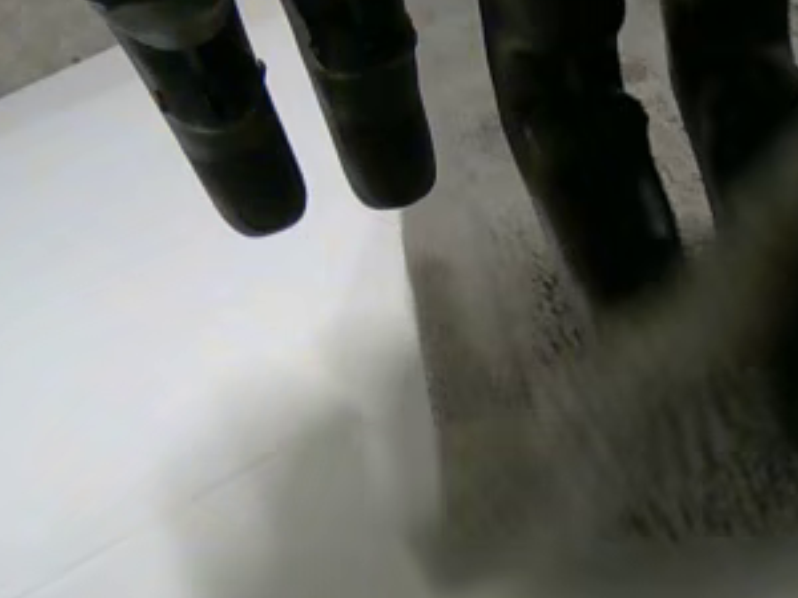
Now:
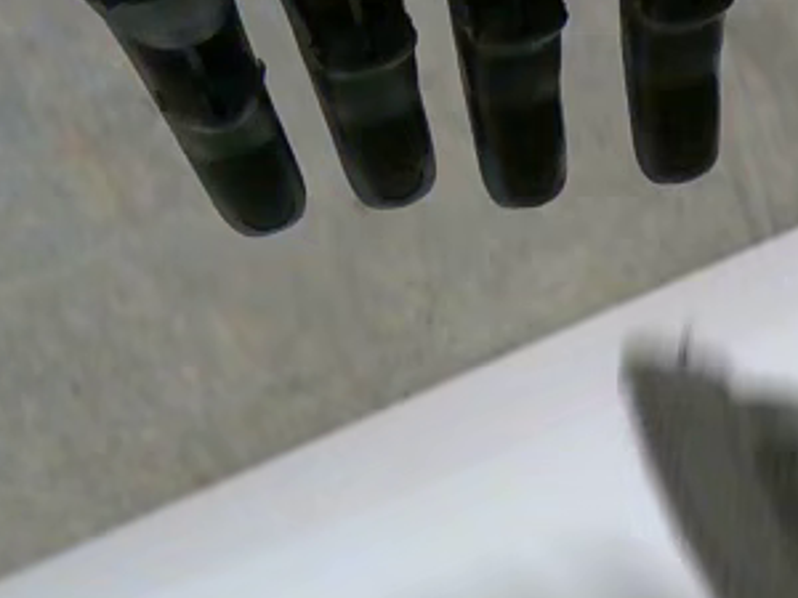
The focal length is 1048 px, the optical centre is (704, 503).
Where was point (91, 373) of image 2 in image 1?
out of view
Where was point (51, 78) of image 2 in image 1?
out of view
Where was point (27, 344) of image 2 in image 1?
out of view
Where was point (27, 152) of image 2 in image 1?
out of view
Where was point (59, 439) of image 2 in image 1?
out of view
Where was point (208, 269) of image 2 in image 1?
out of view
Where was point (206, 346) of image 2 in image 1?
out of view
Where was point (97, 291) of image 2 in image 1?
out of view
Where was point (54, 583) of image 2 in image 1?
out of view
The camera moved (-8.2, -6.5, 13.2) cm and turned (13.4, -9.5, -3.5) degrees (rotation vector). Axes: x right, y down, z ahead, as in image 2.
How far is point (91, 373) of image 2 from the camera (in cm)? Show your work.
In image 1: out of view, so can't triangulate
Estimated depth ≈ 48.8 cm
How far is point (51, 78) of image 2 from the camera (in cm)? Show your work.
In image 1: out of view, so can't triangulate
Estimated depth ≈ 45.2 cm
